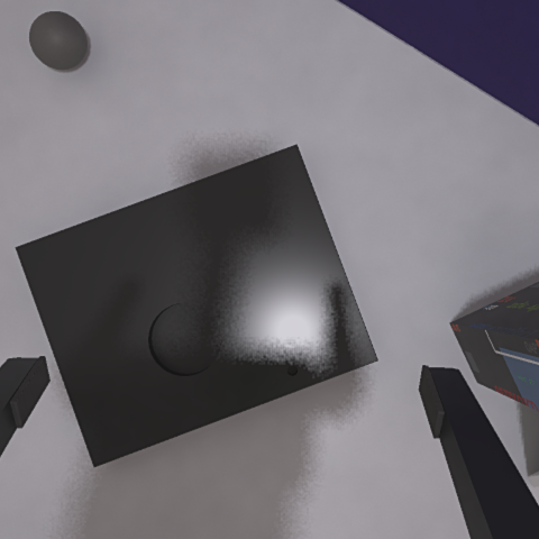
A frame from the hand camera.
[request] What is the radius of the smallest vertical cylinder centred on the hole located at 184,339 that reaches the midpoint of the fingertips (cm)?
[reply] about 4.2 cm
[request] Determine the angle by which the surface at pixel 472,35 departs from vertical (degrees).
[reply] about 0 degrees
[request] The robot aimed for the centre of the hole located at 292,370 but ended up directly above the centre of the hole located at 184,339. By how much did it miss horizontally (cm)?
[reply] about 6.1 cm
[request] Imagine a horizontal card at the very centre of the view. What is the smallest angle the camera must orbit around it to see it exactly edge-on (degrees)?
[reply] about 88 degrees
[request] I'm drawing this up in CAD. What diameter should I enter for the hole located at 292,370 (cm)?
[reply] about 0.6 cm
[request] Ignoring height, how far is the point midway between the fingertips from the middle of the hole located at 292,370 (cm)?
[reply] about 3.2 cm
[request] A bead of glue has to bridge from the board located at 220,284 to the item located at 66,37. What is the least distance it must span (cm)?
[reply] about 8.4 cm
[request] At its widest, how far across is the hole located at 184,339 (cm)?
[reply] about 4.0 cm
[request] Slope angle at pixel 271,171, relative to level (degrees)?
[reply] about 0 degrees
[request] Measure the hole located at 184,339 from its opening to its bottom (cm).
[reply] about 0.9 cm
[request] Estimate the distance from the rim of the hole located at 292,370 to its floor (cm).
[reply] about 0.7 cm
